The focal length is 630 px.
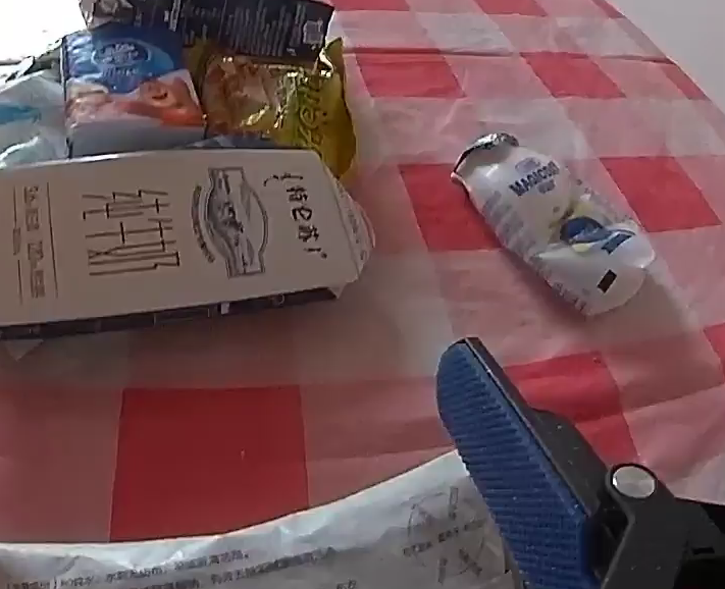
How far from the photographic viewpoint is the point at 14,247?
0.169 m

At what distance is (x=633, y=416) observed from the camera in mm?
212

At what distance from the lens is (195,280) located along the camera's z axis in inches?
7.49

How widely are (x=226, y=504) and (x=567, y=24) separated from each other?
0.404 m

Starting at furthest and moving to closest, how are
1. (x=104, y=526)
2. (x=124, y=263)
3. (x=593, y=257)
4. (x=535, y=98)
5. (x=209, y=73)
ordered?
(x=535, y=98), (x=209, y=73), (x=593, y=257), (x=124, y=263), (x=104, y=526)

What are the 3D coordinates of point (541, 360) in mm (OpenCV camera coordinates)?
(66, 25, 223)

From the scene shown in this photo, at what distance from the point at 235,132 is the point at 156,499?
0.487 ft

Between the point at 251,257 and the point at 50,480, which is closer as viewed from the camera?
the point at 50,480

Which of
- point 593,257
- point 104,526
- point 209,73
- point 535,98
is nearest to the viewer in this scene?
point 104,526

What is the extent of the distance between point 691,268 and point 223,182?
21.5 cm

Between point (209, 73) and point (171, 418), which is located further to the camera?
point (209, 73)

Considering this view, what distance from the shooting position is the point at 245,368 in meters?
0.205

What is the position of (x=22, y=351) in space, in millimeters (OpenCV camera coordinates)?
(-113, 23, 191)

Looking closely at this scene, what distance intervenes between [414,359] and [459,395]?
101mm

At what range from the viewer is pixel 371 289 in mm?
235

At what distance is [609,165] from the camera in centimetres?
30.8

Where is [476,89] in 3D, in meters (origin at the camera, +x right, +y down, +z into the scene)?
(0.069, -0.112, 0.341)

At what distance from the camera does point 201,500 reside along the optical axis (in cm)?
17.2

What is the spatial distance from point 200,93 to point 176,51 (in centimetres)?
2.2

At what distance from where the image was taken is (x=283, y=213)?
20.9cm

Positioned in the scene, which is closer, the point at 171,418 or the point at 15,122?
the point at 171,418

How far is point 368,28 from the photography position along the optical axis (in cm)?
37.6
